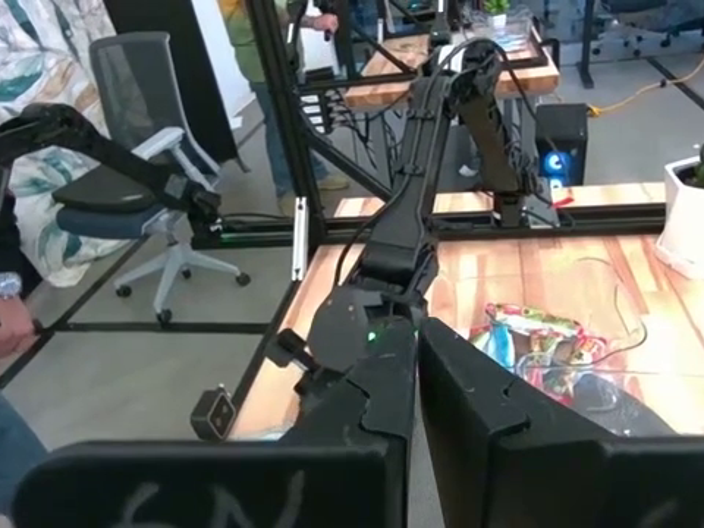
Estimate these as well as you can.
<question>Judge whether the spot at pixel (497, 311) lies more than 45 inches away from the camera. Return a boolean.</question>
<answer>false</answer>
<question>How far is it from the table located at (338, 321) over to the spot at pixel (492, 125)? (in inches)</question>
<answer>I'd say 14.7 inches.</answer>
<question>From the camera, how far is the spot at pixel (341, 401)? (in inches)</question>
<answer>Estimated at 2.7 inches.</answer>
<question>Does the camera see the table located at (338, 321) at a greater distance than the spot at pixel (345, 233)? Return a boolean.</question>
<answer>false</answer>
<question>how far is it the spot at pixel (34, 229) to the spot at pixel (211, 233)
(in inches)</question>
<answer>Approximately 81.7 inches.</answer>
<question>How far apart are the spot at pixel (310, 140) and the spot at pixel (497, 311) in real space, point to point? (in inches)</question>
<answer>Looks like 16.9 inches.</answer>
